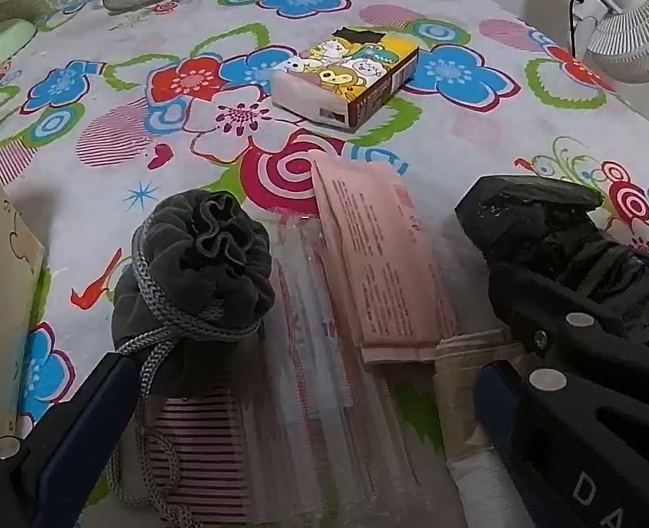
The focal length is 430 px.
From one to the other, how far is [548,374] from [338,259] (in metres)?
0.081

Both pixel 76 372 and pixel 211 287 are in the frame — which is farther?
pixel 76 372

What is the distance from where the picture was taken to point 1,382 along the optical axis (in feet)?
0.376

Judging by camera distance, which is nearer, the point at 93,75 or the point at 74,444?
the point at 74,444

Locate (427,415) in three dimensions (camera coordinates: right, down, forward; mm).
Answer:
(32, 47, 125)

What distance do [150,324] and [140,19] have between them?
37.2cm

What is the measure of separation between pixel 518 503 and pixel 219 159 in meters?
0.186

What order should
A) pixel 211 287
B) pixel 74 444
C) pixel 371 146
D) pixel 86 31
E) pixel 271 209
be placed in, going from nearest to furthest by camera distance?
1. pixel 74 444
2. pixel 211 287
3. pixel 271 209
4. pixel 371 146
5. pixel 86 31

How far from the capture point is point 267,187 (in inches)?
7.32

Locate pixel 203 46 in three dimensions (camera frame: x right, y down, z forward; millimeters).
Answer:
(-89, -161, 284)

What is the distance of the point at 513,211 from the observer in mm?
129

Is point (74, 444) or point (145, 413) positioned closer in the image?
point (74, 444)

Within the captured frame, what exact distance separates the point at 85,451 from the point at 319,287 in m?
0.084

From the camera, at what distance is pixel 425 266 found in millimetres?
144

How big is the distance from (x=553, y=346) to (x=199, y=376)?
3.74 inches

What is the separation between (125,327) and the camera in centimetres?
11.3

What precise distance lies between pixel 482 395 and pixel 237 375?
0.239 feet

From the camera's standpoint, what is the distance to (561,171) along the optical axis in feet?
0.608

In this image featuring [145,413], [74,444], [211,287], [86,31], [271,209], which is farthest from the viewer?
[86,31]

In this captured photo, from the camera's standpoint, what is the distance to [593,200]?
0.436 feet

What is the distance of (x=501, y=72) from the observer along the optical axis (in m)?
0.243

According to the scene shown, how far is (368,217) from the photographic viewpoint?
0.150 m

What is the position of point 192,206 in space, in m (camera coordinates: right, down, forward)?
(-0.034, -0.015, 0.108)
